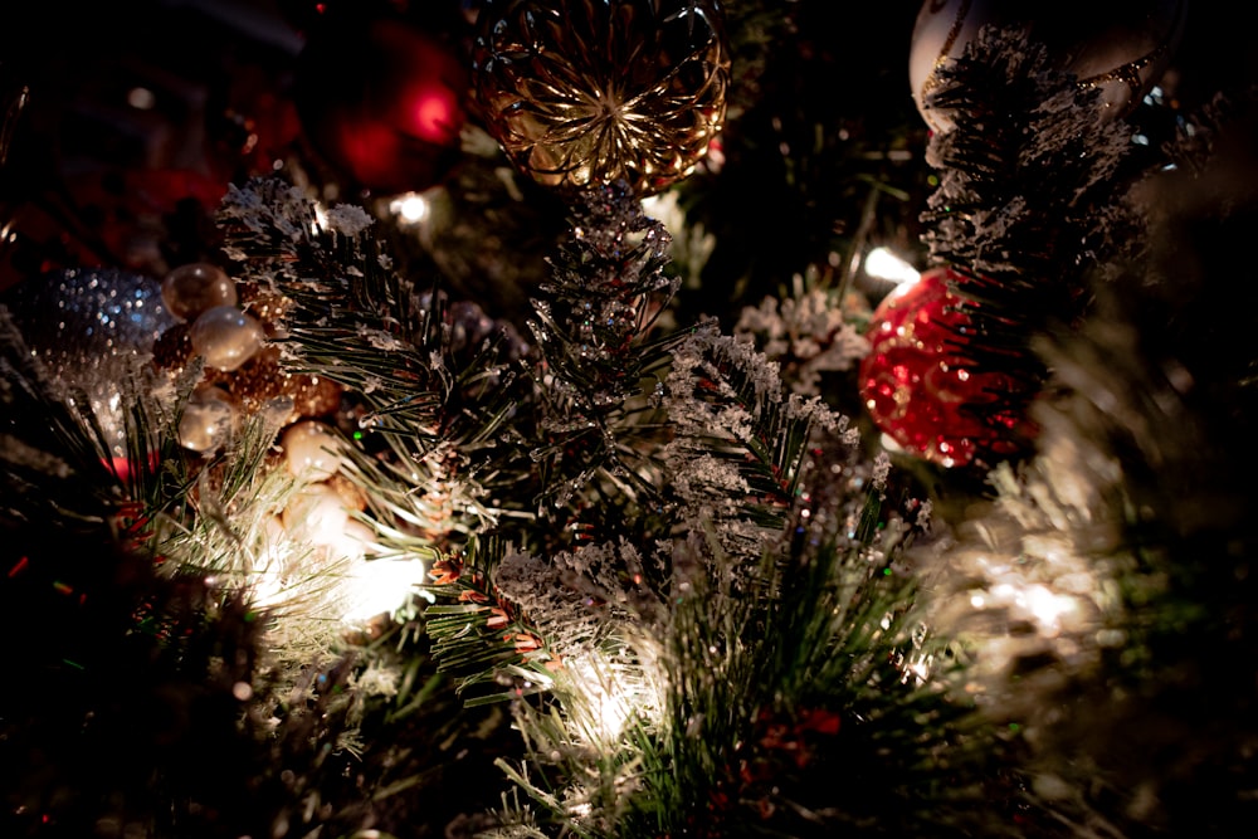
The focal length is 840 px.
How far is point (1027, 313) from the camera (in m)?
0.22
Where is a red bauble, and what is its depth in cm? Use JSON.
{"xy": [935, 379], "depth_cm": 27.0}
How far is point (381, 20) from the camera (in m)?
0.34
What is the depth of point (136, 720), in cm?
18.2
